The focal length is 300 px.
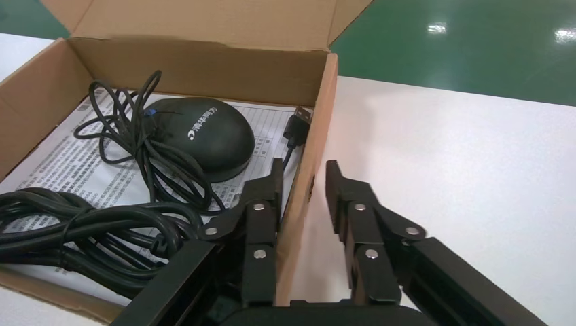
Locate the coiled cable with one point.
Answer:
(82, 224)

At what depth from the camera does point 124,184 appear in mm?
208

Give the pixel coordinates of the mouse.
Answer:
(204,135)

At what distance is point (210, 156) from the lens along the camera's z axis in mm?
175

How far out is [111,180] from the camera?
0.683 ft

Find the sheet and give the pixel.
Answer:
(75, 155)

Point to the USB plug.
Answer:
(298,125)

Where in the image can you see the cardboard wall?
(313,149)
